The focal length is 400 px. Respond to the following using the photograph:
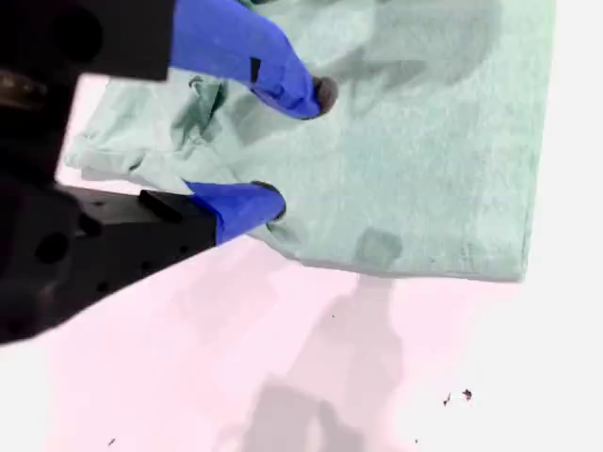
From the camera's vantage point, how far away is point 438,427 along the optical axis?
0.465 ft

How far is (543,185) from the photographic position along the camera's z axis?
14.4 cm

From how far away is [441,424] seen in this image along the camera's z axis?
142mm

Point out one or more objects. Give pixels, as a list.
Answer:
- t-shirt (443, 140)

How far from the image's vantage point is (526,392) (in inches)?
5.19

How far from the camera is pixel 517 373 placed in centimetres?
13.5

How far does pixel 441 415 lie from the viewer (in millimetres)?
142

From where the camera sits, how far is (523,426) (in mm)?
129

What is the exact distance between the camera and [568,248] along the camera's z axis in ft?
0.450

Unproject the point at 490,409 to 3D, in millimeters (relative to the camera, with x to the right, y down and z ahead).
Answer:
(55, 69, 135)

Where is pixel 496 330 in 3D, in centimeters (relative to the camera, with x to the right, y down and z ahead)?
(5.9, 4.3, 14.1)
